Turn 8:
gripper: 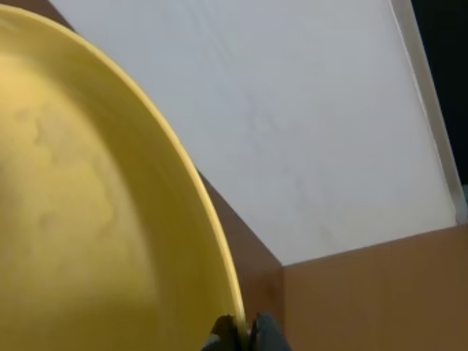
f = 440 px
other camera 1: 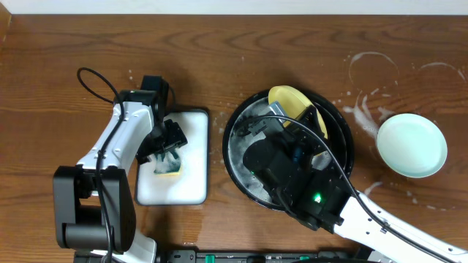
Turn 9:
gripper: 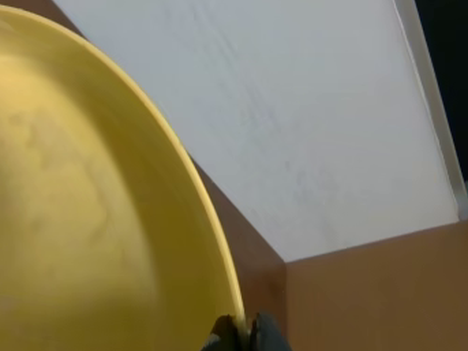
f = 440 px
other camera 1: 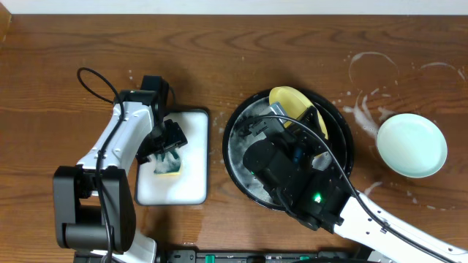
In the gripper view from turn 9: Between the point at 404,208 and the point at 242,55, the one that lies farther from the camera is the point at 404,208.
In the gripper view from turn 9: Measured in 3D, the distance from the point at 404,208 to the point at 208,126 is 41 cm.
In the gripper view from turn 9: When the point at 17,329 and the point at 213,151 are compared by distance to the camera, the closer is the point at 17,329.
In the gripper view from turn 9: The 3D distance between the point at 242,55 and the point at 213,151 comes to 18 cm.
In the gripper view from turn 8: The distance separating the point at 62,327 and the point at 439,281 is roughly 80 cm.
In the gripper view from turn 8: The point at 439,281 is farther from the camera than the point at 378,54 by 20 cm.
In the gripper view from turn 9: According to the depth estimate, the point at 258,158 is 73 cm from the camera.
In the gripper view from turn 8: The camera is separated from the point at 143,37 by 57 cm.
